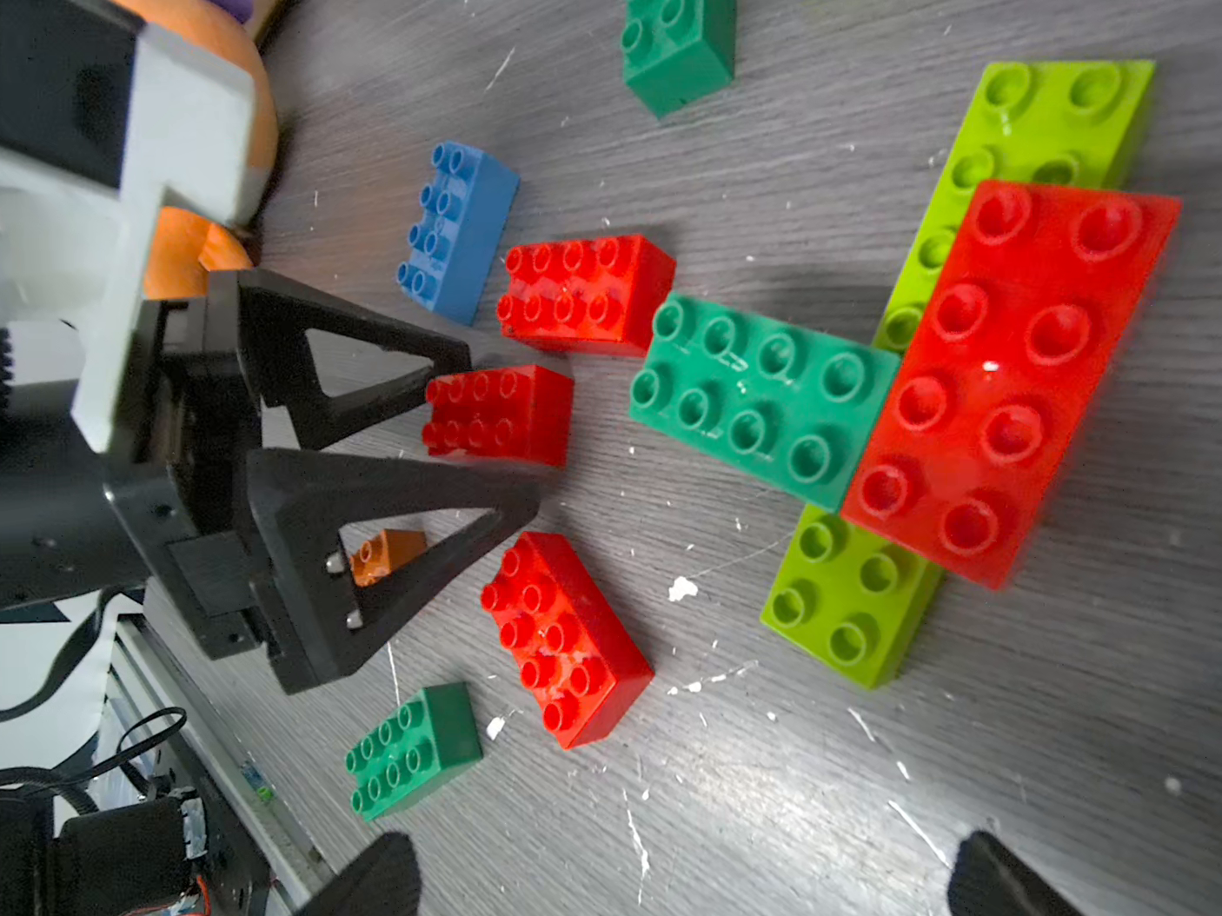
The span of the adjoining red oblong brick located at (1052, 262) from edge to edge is 31 millimetres.
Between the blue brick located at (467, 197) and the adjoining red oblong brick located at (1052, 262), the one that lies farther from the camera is the blue brick.
